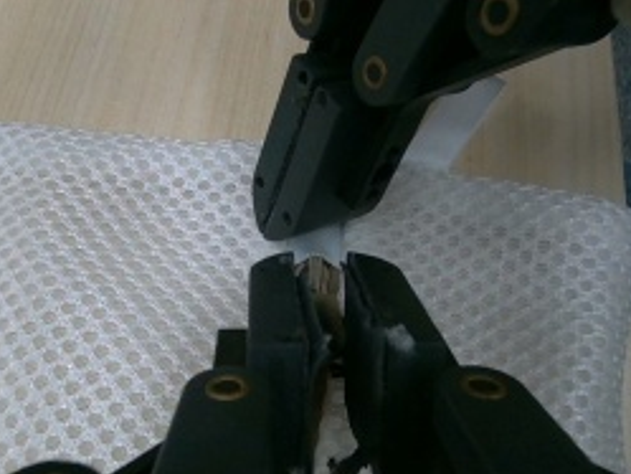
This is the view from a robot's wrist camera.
How far back from the lens is the white strip at 442,135 in millimeters? A rough figure will do.

around 133 mm

depth check: the spot at 318,122 beyond the spot at 262,371? Answer yes or no.

yes

Is the spot at 105,280 in excess of 70 mm from the lens? Answer yes or no.

yes

Checking: how far is the spot at 338,1 from my camera right now in millimeters? A rough figure will do.

around 93 mm

Let me check the distance from the white strip at 442,135 to the spot at 262,371. I need it in millimeters. A rough figure will do.

around 83 mm

The spot at 480,414 or the spot at 117,209, farther from camera?

the spot at 117,209

